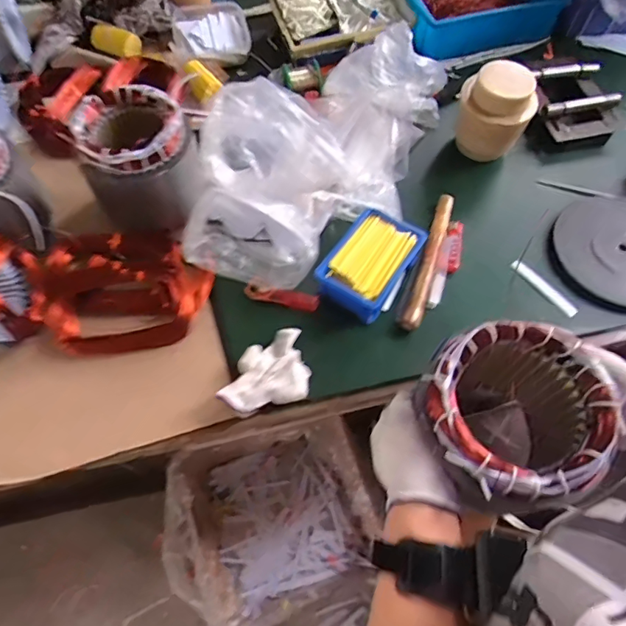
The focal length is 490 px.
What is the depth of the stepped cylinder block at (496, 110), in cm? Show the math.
Opposite edges: (495, 60), (495, 160)
Physical size ≈ 16.2 cm
Size in the image = 160 - 60 = 100 px
Depth = focal length · physical size / size in the image = 490 · 16.2 / 100 = 79.4 cm
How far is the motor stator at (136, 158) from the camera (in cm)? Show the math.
Opposite edges: (135, 83), (135, 232)
Physical size ≈ 20.9 cm
Size in the image = 232 - 83 = 149 px
Depth = focal length · physical size / size in the image = 490 · 20.9 / 149 = 68.7 cm
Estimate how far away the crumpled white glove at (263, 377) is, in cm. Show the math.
Opposite edges: (215, 396), (310, 370)
Physical size ≈ 12.4 cm
Size in the image = √((310 - 215)² + (396 - 370)²) = 98 px
Depth = focal length · physical size / size in the image = 490 · 12.4 / 98 = 62.0 cm
